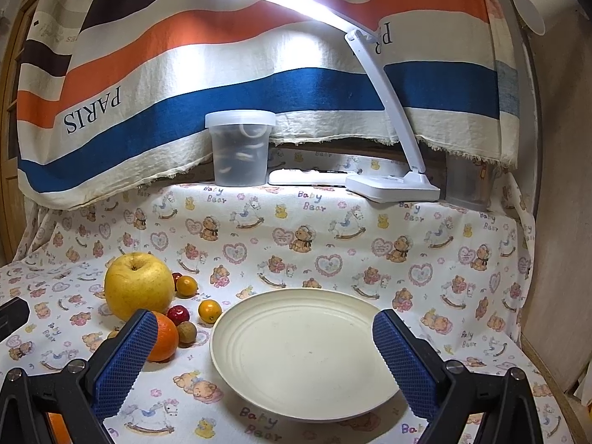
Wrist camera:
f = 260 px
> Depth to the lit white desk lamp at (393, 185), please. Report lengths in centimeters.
Depth: 29.5 cm.
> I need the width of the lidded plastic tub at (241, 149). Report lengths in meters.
About 0.081 m, judging by the image.
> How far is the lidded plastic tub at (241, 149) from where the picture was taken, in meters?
Roughly 0.343 m.
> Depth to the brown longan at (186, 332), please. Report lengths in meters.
Roughly 0.248 m from the viewpoint.
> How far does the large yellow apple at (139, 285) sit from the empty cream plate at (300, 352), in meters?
Looks like 0.182 m.
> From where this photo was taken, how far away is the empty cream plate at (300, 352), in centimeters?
Estimated at 24.0 cm.
